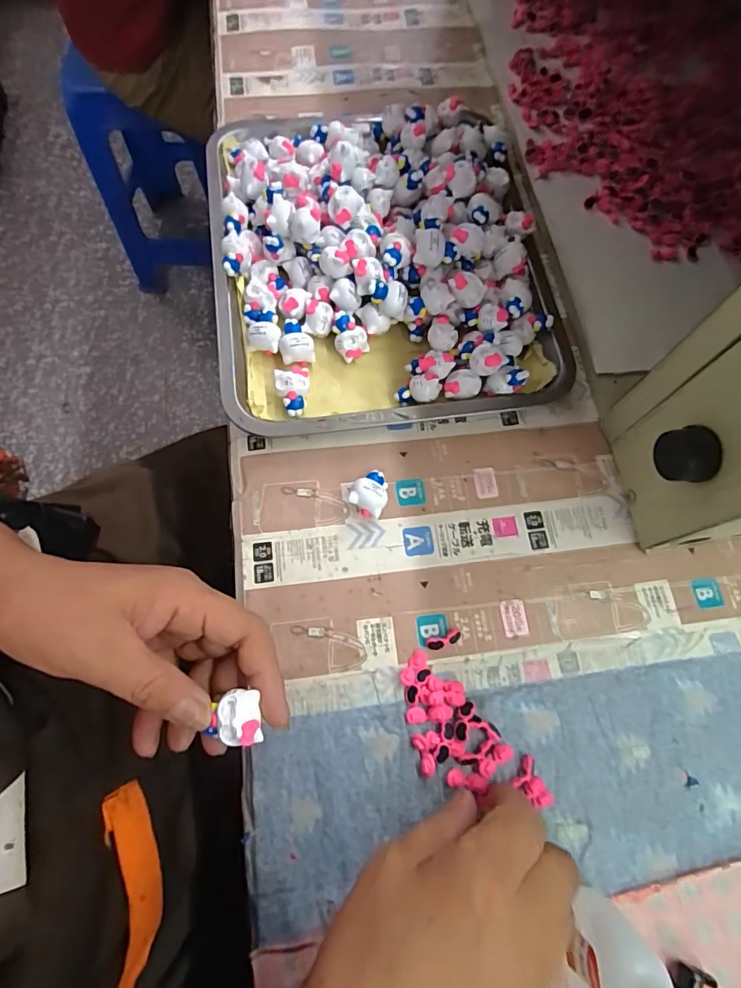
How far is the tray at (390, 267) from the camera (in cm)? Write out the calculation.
Opposite edges: (214, 313), (559, 313)
Actual size ≈ 27.3 cm
Size in pixels = 559 - 214 = 345 px
Focal length ≈ 470 px
Depth = focal length · actual size / size in pixels = 470 · 27.3 / 345 = 37.2 cm
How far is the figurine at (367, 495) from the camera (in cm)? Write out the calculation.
Opposite edges: (374, 470), (374, 520)
Actual size ≈ 3.5 cm
Size in pixels = 520 - 470 = 50 px
Depth = focal length · actual size / size in pixels = 470 · 3.5 / 50 = 32.9 cm
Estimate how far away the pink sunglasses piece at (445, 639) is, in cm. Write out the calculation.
Opposite edges: (425, 646), (461, 633)
Actual size ≈ 2.5 cm
Size in pixels = √((461 - 425)² + (646 - 633)²) = 38 px
Depth = focal length · actual size / size in pixels = 470 · 2.5 / 38 = 30.9 cm
